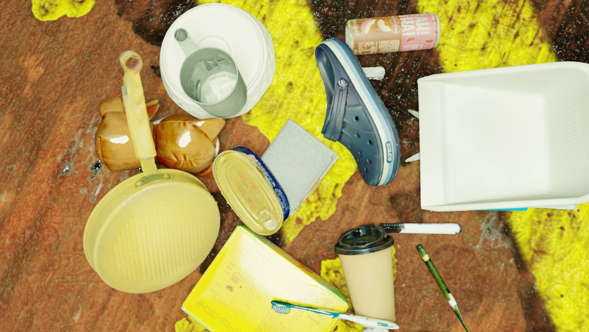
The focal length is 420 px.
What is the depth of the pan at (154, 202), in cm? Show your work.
Edge pixels: (141, 58), (98, 274)
True span across the view ≈ 31.3 cm
Apparent span = √((141 - 98)² + (274 - 58)²) = 220 px
Depth = focal length · true span / apparent span = 420 · 31.3 / 220 = 59.8 cm
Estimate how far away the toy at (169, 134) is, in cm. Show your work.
Edge pixels: (94, 135), (220, 143)
True span across the view ≈ 20.3 cm
Apparent span = √((220 - 94)² + (143 - 135)²) = 126 px
Depth = focal length · true span / apparent span = 420 · 20.3 / 126 = 67.7 cm
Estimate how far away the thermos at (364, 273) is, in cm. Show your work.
Edge pixels: (364, 224), (366, 316)
True span across the view ≈ 14.3 cm
Apparent span = √((366 - 364)² + (316 - 224)²) = 92 px
Depth = focal length · true span / apparent span = 420 · 14.3 / 92 = 65.3 cm
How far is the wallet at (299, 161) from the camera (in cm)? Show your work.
Edge pixels: (336, 153), (289, 215)
True span across the view ≈ 12.7 cm
Apparent span = √((336 - 289)² + (215 - 153)²) = 78 px
Depth = focal length · true span / apparent span = 420 · 12.7 / 78 = 68.4 cm
